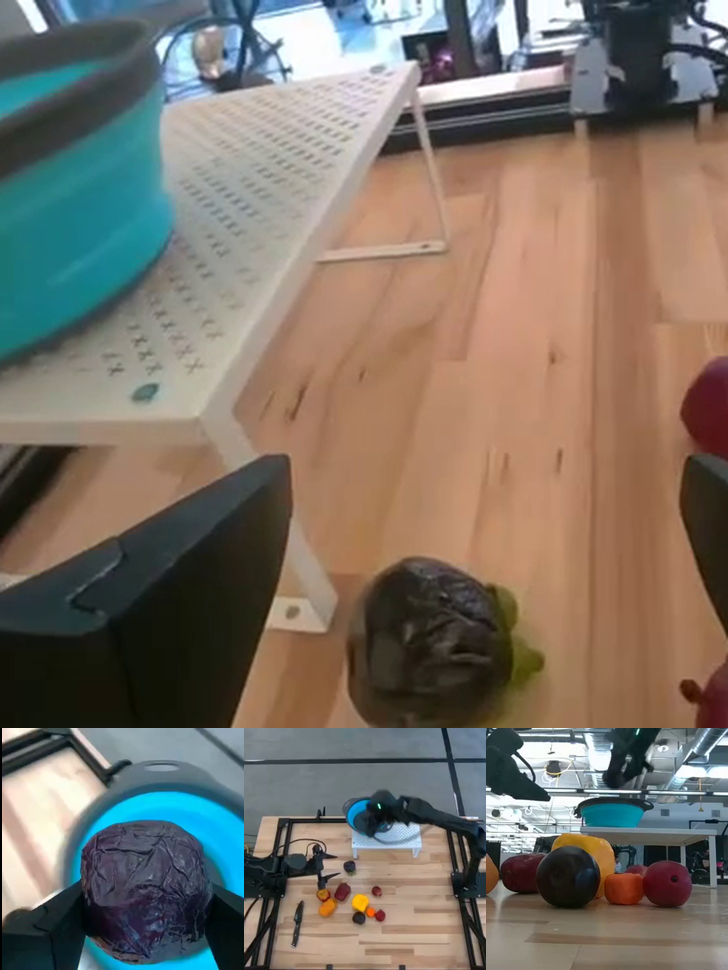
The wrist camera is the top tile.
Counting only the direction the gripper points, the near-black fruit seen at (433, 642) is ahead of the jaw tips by 0.076m.
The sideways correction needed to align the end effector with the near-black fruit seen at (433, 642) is 0.012m left.
